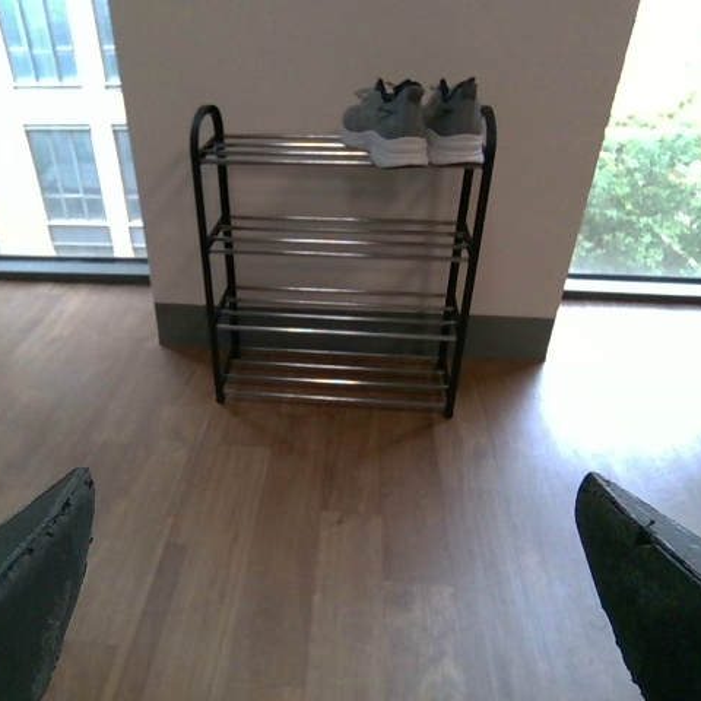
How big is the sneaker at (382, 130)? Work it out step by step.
True span: about 15.0 cm
Endpoints: (379, 81), (385, 167)
Span in pixels = sqrt((385 - 379)^2 + (167 - 81)^2) = 86 px
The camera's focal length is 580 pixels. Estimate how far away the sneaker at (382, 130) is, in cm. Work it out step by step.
Distance from the camera = focal length * true span / span in pixels = 580 * 15.0 / 86 = 101.2 cm
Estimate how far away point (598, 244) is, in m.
1.62
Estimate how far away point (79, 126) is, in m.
1.69
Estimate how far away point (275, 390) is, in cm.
122.6
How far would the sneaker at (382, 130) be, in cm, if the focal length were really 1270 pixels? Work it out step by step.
Distance from the camera = focal length * true span / span in pixels = 1270 * 15.0 / 86 = 221.5 cm
